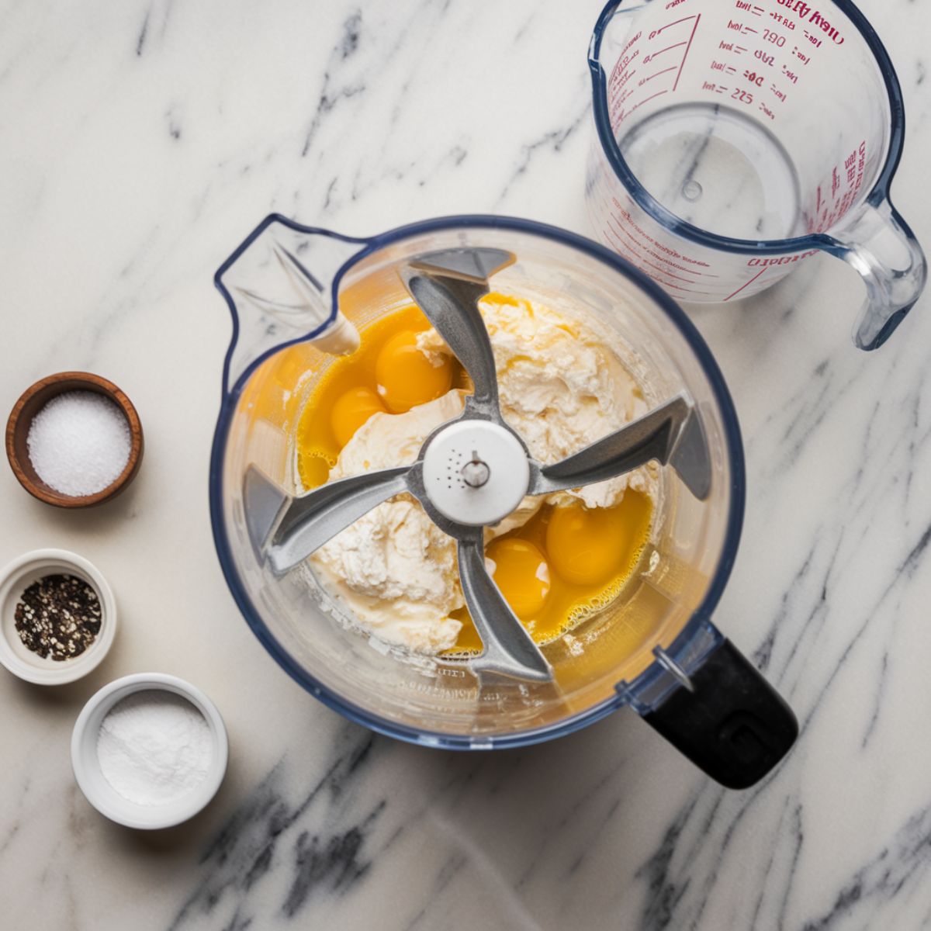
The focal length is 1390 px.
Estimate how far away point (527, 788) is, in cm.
64.0
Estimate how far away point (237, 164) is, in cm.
64.6
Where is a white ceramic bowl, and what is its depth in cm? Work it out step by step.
Location: (101, 782)
Opposite edges: (93, 697), (194, 814)
Size in pixels = sqrt((194 - 93)**2 + (814 - 697)**2) = 155 px
True size ~ 6.9 cm
Depth = focal length * true size / size in pixels = 1390 * 6.9 / 155 = 61.9 cm
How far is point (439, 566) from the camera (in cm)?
60.1
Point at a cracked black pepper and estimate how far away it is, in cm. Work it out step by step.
Location: (57, 616)
Opposite edges: (19, 635), (98, 597)
Size in pixels = sqrt((98 - 19)**2 + (635 - 597)**2) = 88 px
True size ~ 4.0 cm
Depth = focal length * true size / size in pixels = 1390 * 4.0 / 88 = 63.2 cm
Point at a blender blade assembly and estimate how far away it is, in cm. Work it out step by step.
Location: (470, 467)
Opposite edges: (257, 553), (686, 396)
Size in pixels = sqrt((686 - 257)**2 + (553 - 396)**2) = 457 px
True size ~ 19.1 cm
Depth = focal length * true size / size in pixels = 1390 * 19.1 / 457 = 58.1 cm
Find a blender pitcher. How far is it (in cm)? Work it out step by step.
Location: (512, 676)
Opposite edges: (233, 257), (773, 764)
Size in pixels = sqrt((773 - 233)**2 + (764 - 257)**2) = 741 px
True size ~ 30.6 cm
Depth = focal length * true size / size in pixels = 1390 * 30.6 / 741 = 57.4 cm
